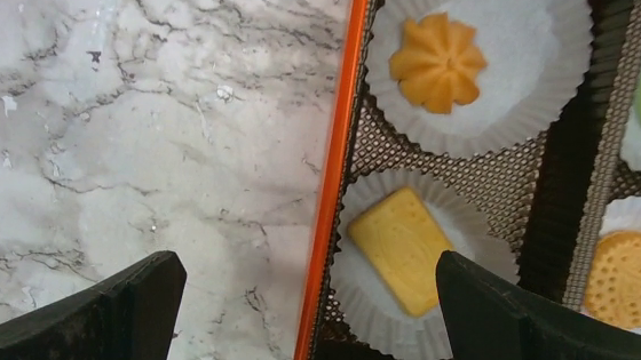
How much approach distance remains between the fingertips and the tray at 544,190? A rough figure will do.

Roughly 5 cm.

What distance is the white paper cup at 529,13 from the robot's fingertips? A rough figure will do.

The gap is 15 cm.

How close are the fingertips to the orange biscuit at 635,277, distance-wise? A rough figure will do.

Close to 17 cm.

how far sideways is the tray from the tool tip
A rough figure will do.

About 11 cm to the right, I think.

